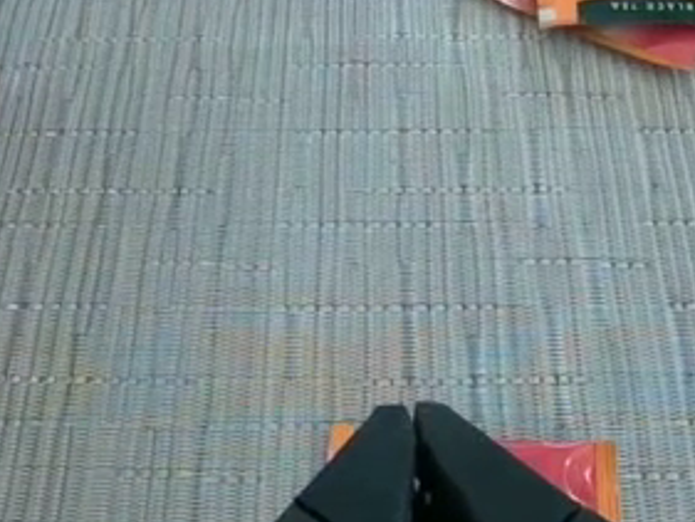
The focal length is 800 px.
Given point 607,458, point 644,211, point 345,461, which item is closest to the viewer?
point 345,461

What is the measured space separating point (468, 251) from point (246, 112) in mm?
76

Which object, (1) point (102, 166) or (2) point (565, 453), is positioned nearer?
(2) point (565, 453)

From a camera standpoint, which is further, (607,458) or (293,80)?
(293,80)

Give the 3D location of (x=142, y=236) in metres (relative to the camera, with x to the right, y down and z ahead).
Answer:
(-0.055, -0.006, 0.214)

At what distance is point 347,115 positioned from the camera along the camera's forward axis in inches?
9.24

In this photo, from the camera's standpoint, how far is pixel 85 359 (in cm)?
19.6

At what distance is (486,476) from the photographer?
82 millimetres

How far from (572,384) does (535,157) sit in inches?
2.66

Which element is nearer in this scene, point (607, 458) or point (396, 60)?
point (607, 458)

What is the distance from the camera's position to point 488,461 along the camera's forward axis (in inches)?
3.39

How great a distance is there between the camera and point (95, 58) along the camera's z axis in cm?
24.2

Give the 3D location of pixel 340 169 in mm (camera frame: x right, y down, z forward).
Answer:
(-2, -25, 226)

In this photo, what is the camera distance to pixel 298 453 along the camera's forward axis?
187 millimetres

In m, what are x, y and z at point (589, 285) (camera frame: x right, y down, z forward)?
(0.063, 0.007, 0.210)

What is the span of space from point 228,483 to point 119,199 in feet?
0.279

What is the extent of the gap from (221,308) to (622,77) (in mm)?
137

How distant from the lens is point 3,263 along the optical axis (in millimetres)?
209

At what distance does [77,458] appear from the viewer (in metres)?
0.184

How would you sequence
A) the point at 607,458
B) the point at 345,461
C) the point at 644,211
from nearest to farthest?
the point at 345,461
the point at 607,458
the point at 644,211

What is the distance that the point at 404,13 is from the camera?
254mm

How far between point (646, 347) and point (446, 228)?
59 millimetres

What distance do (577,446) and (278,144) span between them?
11.4 cm
